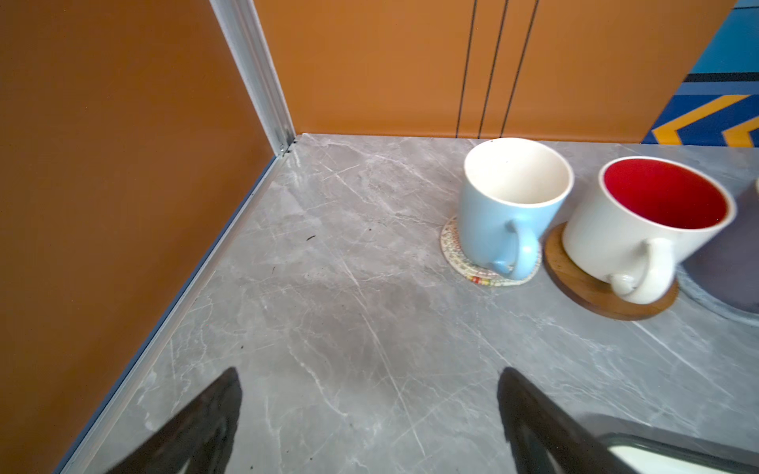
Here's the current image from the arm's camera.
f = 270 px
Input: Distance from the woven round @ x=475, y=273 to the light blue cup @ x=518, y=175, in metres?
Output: They're about 0.101m apart.
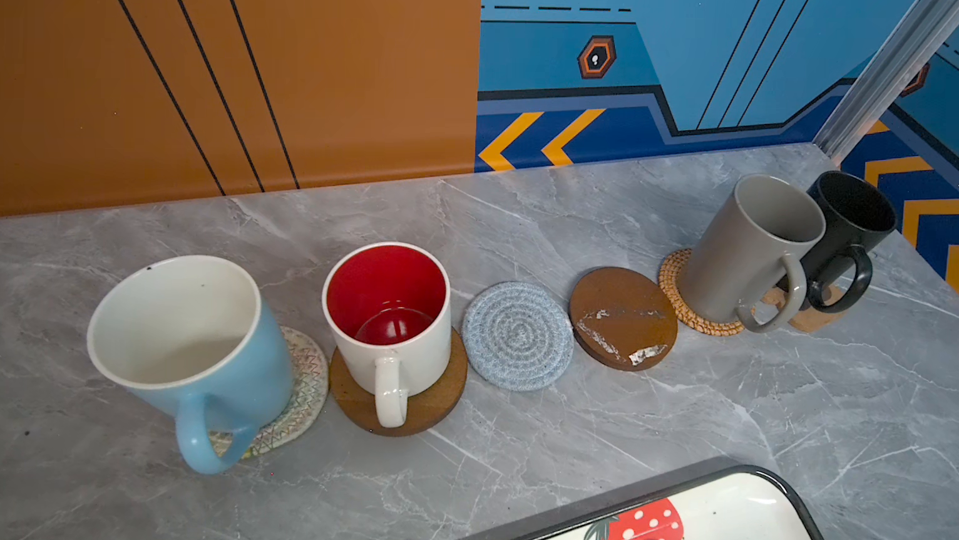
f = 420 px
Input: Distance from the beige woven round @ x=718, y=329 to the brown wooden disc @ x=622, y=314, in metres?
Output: They're about 0.105m apart.
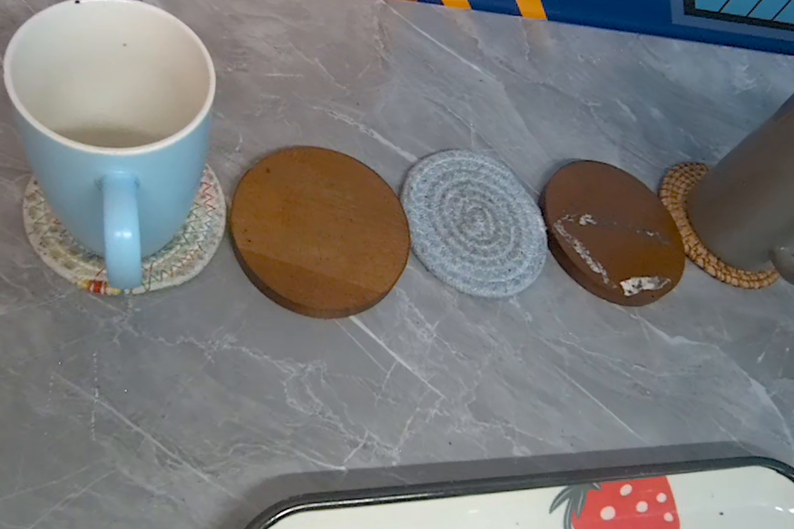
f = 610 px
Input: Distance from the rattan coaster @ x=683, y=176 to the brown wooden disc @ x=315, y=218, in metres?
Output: They're about 0.314m apart.
